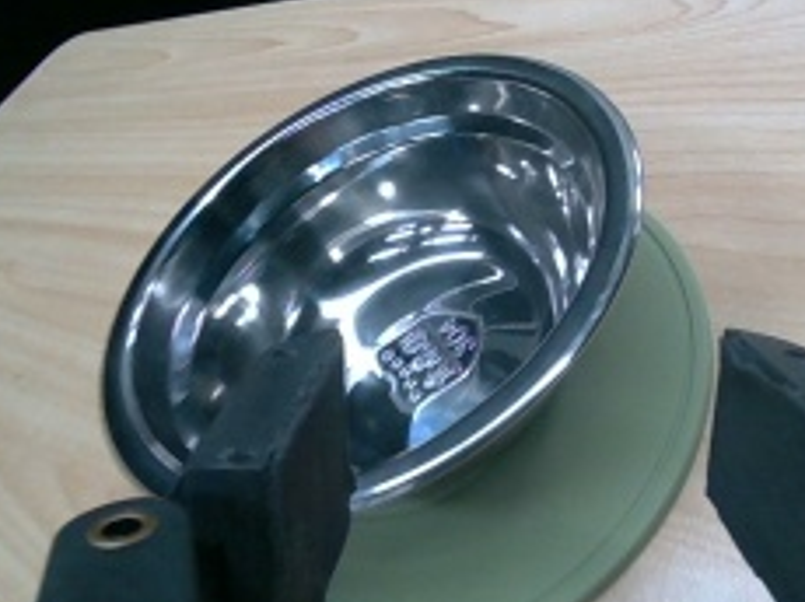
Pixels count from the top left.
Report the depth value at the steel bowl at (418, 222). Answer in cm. The distance between the lens and the steel bowl at (418, 222) is 22.2 centimetres.
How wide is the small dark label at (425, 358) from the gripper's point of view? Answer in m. Side to side, the width of the small dark label at (425, 358) is about 0.027 metres.
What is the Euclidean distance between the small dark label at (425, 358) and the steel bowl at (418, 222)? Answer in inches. The estimated distance from the steel bowl at (418, 222) to the small dark label at (425, 358) is 1.7 inches.
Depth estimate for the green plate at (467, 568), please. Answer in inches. In this image, the depth of the green plate at (467, 568) is roughly 6.7 inches.
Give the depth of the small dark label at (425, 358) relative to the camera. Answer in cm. Relative to the camera, the small dark label at (425, 358) sits at a depth of 20.5 centimetres.
